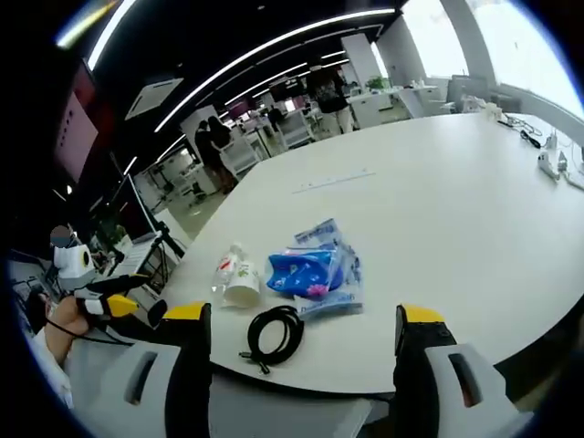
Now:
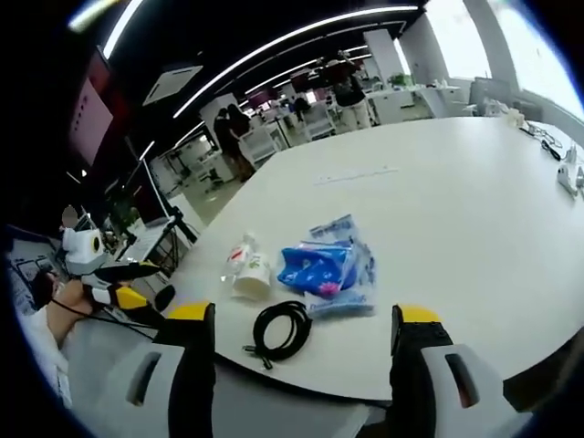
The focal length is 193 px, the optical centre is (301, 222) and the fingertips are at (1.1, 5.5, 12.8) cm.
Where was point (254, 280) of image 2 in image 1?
[244, 288]
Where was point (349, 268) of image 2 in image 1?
[335, 269]
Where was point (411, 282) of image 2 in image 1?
[396, 279]
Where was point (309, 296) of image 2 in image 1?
[299, 299]
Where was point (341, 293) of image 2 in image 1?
[330, 293]
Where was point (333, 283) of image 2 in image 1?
[321, 285]
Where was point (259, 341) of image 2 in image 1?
[254, 347]
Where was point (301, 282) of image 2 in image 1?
[290, 286]
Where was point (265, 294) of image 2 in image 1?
[256, 301]
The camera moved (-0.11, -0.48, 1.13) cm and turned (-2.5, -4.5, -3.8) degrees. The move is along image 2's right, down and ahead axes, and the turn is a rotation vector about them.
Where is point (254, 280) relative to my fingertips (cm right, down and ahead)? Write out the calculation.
Same point in image 1: (244, 288)
Lens distortion: small
Without the rotation = (244, 288) rotated by (2.5, 4.5, 3.8) degrees = (257, 274)
Disparity in y = 274 - 280 = -6 px, too small to triangulate
Estimated depth ≈ 33.2 cm
Right of the camera ≈ -8.5 cm
Down from the camera ≈ 10.5 cm
Offset = (right, down, depth) - fingertips = (-8.5, 10.5, 33.2) - (1.1, 5.5, 12.8) = (-9.6, 5.0, 20.4) cm
Between the fingers? no
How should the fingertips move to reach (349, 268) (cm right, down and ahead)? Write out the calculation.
Same point in image 1: (335, 269)
Lens distortion: small
Without the rotation = (335, 269) rotated by (2.5, 4.5, 3.8) degrees = (347, 264)
Disparity in y = 264 - 268 = -4 px, too small to triangulate
Estimated depth ≈ 31.4 cm
Right of the camera ≈ 8.2 cm
Down from the camera ≈ 7.8 cm
Offset = (right, down, depth) - fingertips = (8.2, 7.8, 31.4) - (1.1, 5.5, 12.8) = (7.1, 2.3, 18.6) cm
Between the fingers? no
